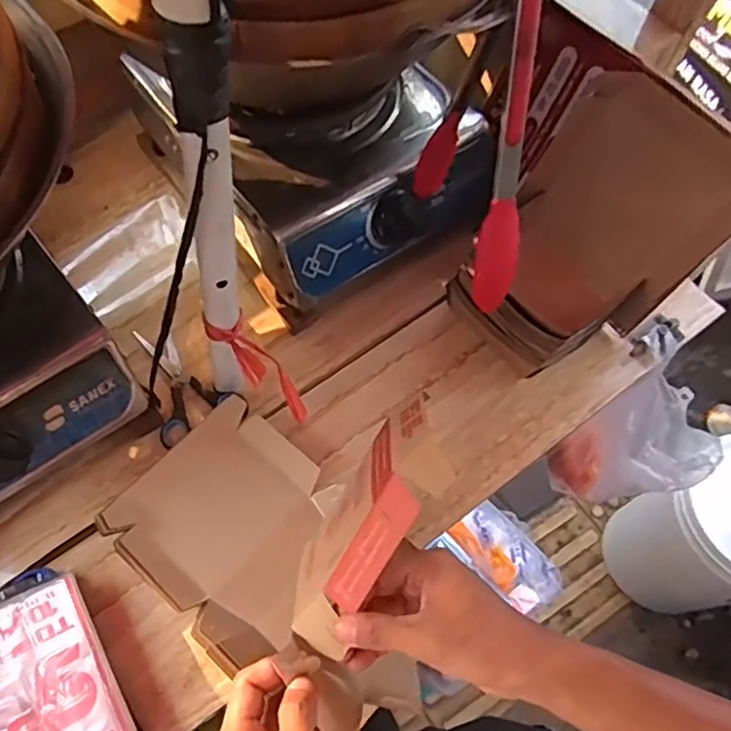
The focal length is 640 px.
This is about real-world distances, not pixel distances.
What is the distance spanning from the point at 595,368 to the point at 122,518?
20.66 inches

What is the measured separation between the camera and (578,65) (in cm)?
68.6

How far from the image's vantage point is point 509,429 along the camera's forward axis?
0.667 m

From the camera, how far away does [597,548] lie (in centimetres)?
147.0

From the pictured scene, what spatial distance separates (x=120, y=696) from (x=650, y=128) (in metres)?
0.643

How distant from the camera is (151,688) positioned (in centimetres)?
50.3

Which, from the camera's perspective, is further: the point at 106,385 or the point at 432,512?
the point at 432,512

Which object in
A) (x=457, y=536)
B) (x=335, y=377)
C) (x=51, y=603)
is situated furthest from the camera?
(x=457, y=536)

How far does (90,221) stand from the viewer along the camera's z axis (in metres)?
0.754

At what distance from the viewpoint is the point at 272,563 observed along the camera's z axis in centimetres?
55.3

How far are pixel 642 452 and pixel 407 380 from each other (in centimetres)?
29.7

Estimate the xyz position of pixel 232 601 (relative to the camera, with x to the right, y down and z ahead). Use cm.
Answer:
(-11.9, 21.1, 53.5)

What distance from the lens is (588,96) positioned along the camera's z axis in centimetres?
60.5

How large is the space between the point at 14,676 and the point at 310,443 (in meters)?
0.334

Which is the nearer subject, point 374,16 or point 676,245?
point 374,16

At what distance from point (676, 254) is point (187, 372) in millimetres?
474

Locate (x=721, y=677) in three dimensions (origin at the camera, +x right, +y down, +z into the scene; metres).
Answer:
(0.731, 0.655, 1.346)

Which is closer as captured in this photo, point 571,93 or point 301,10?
point 301,10

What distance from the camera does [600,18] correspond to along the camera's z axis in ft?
2.304

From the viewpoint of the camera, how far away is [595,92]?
601 millimetres

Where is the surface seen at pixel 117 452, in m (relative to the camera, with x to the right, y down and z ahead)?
(-0.248, 0.087, 0.601)

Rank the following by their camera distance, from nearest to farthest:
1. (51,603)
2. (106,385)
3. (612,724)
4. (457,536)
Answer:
(612,724)
(51,603)
(106,385)
(457,536)

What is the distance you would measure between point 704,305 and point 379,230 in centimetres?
37.7
